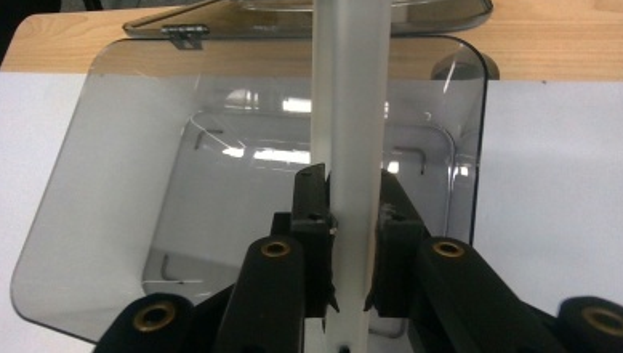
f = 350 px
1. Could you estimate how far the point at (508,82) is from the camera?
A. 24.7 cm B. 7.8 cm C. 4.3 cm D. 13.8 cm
A
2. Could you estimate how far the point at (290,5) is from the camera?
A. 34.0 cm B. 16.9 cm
A
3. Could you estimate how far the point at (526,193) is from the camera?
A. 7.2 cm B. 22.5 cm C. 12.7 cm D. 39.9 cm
B
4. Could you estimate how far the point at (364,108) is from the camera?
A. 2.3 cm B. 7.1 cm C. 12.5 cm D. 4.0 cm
B
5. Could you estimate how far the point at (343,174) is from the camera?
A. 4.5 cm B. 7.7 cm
B
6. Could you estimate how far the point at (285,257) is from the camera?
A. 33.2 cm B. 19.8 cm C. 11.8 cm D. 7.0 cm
D
